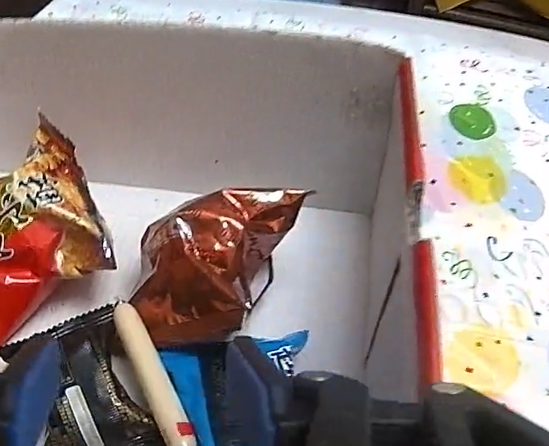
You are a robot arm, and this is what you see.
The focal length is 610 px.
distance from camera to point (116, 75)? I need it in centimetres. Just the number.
30.8
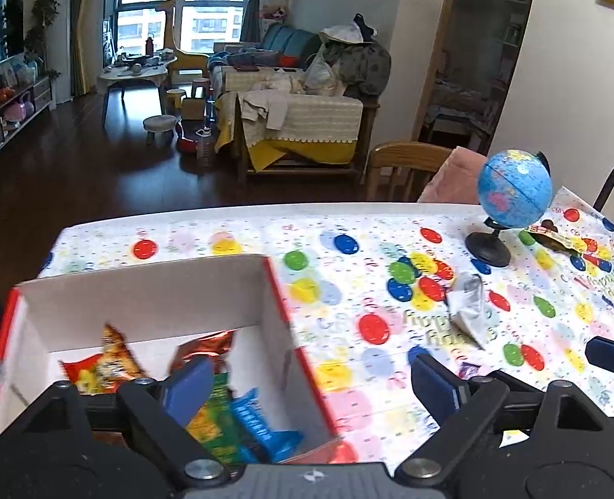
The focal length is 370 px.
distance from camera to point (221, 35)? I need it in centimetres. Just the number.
410.6
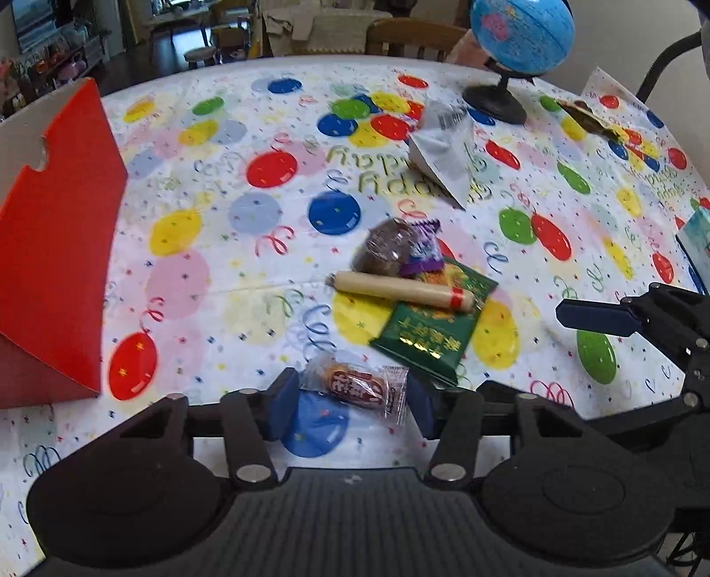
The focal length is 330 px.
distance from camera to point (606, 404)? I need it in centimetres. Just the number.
17.1
